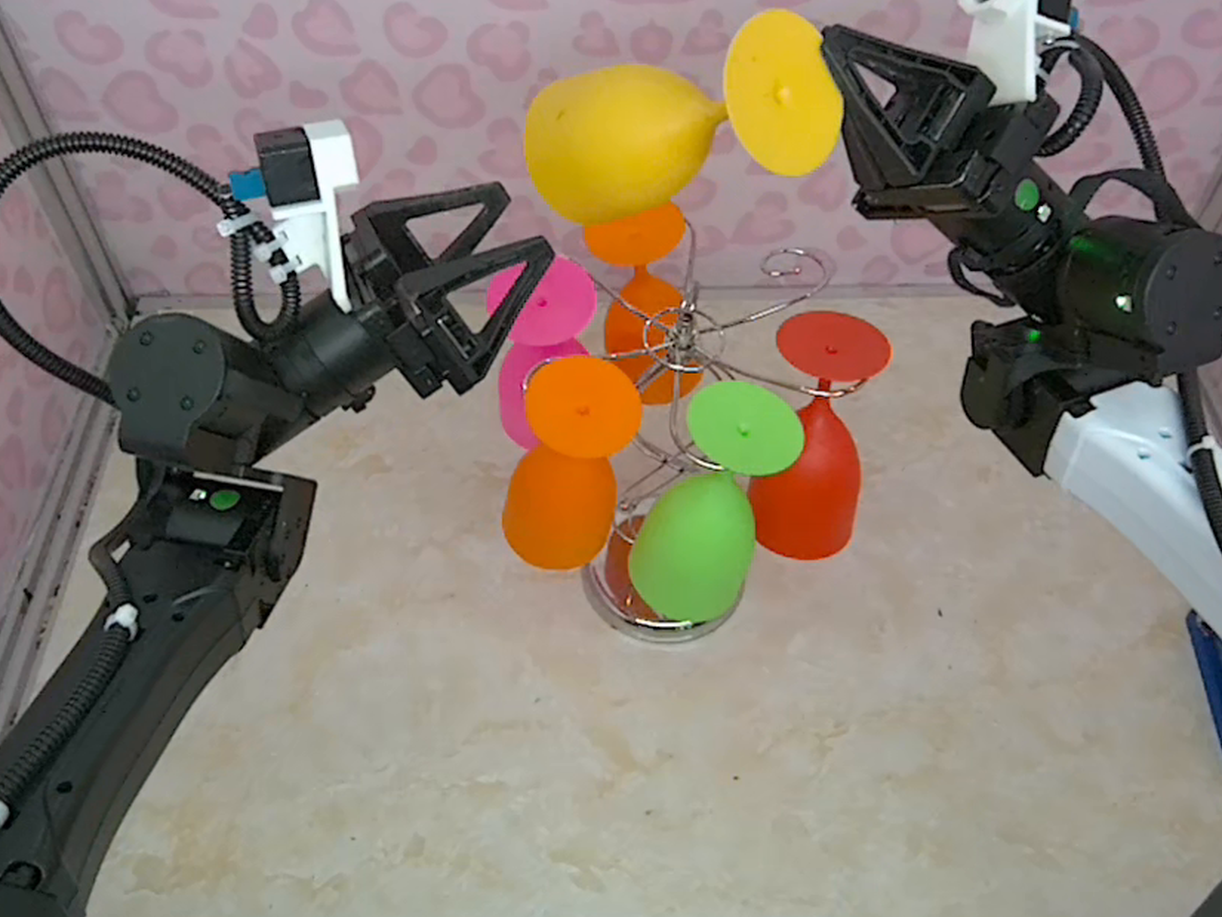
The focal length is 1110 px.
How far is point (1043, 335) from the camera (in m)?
0.590
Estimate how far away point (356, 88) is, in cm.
106.5
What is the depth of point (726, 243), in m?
1.219
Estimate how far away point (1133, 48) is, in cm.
103.7
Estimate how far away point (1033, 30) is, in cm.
54.7
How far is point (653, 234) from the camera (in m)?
0.817
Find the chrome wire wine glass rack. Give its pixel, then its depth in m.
(676, 347), 0.760 m
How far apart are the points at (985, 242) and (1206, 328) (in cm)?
10.8
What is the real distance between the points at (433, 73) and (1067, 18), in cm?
63.6
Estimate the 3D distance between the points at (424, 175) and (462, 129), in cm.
7.3
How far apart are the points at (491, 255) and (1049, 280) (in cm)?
28.6
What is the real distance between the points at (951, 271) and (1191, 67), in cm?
66.3
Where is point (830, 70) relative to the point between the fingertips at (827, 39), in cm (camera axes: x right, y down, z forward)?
0.2, 1.4, 0.2
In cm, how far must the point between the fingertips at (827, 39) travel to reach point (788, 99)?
3.8
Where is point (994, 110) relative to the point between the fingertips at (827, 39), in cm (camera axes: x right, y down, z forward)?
8.5, 2.9, 1.7
